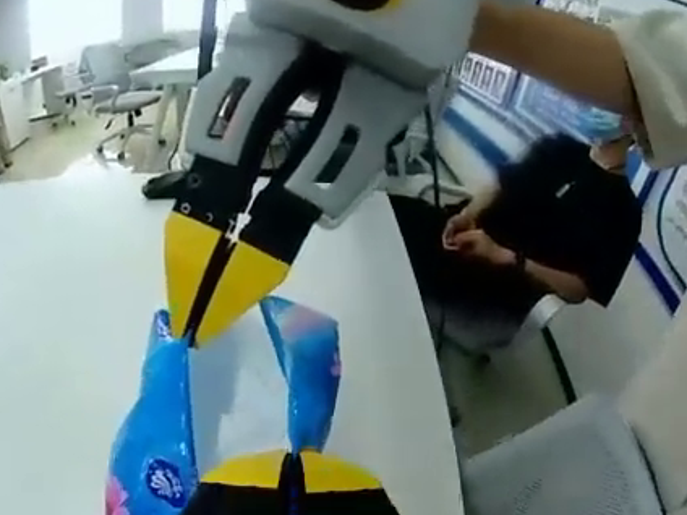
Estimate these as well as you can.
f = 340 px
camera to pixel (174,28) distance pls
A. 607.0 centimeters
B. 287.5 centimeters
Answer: B
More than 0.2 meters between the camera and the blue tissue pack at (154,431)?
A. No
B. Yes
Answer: A
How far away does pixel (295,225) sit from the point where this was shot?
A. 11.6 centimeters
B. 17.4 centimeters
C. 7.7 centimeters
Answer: A
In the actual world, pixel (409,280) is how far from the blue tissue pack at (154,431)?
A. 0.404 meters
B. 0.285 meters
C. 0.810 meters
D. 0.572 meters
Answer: A
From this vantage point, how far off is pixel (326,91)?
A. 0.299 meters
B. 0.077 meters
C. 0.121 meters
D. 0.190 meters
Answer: C
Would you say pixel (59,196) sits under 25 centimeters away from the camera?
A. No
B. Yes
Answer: A
